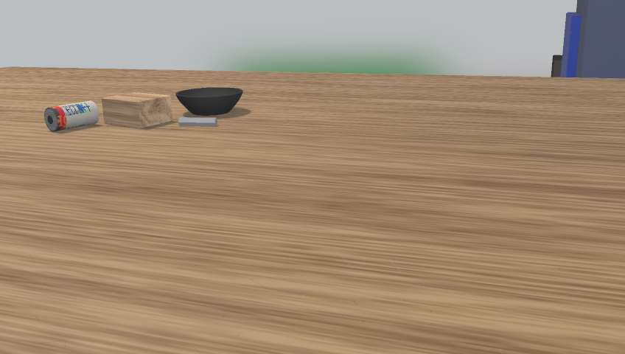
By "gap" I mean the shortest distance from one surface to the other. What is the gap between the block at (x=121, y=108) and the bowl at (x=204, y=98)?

22 mm

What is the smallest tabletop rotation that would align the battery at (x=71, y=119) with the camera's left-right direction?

52°

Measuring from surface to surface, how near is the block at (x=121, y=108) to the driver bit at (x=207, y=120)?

24 mm

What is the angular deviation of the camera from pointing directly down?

74°

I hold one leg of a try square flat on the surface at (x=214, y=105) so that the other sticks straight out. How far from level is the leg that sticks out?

36°

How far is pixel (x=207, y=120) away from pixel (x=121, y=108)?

95 mm

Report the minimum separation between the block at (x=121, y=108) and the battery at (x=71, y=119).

7 mm

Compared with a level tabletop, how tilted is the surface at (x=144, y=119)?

90°

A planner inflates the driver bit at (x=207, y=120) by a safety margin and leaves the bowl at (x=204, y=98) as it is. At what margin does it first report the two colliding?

39 mm

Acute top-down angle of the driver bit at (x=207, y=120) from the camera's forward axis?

81°

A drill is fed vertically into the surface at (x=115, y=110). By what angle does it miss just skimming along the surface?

0°

